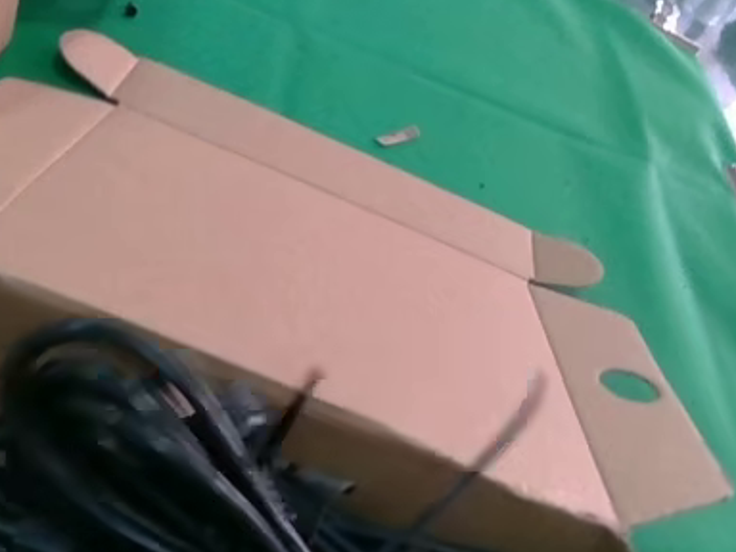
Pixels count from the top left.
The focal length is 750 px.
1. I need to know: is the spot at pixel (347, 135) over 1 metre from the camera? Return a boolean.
false
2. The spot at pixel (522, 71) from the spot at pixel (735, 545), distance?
0.357 metres
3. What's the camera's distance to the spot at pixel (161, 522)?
0.175 metres
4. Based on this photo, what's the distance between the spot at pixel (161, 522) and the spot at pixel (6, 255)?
0.102 metres
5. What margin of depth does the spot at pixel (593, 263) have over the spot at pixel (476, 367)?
0.137 metres
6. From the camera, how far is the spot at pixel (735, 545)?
0.359 metres
